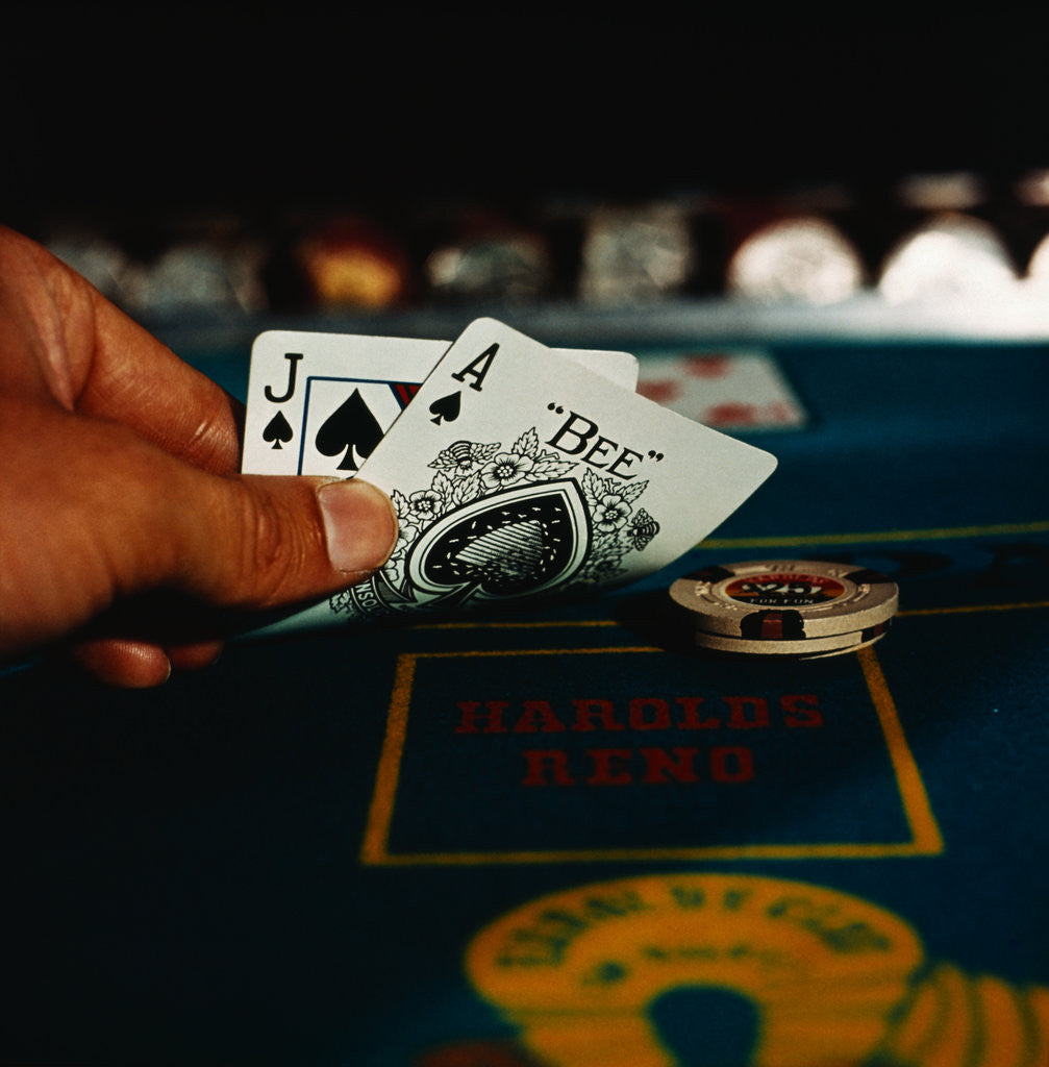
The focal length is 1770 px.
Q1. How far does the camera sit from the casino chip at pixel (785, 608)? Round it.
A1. 12 in

